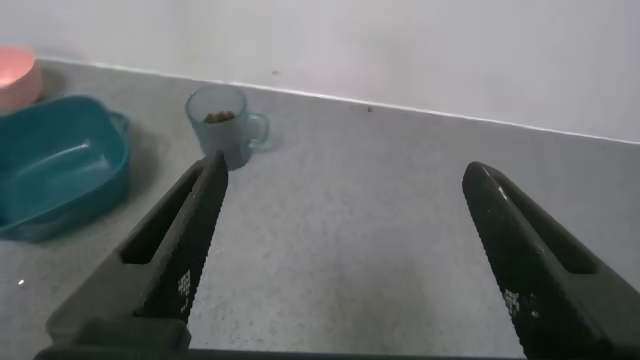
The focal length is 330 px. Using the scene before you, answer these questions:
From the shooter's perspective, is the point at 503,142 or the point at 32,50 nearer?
the point at 503,142

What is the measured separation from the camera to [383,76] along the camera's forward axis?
0.605 m

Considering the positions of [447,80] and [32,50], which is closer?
[447,80]

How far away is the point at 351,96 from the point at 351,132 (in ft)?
0.312

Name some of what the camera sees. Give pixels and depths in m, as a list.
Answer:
- cup (222, 125): 0.437 m
- basin (60, 165): 0.510 m

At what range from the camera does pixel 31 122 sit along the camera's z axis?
0.484m

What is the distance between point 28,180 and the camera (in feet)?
1.599

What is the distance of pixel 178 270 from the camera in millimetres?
83

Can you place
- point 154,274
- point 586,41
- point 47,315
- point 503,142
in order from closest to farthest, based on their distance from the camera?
point 154,274 → point 47,315 → point 586,41 → point 503,142

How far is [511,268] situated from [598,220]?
0.567 meters

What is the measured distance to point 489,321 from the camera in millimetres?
401

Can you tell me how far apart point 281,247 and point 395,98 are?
0.375 meters

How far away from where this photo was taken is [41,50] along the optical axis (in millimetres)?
673

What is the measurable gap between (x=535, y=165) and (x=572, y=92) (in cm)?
14.6

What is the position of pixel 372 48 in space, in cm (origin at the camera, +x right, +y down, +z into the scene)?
(9.6, -23.7, 56.9)

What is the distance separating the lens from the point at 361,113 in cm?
63.3

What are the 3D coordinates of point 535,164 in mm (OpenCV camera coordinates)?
(388, -34, 574)

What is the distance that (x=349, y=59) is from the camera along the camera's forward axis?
0.590 m
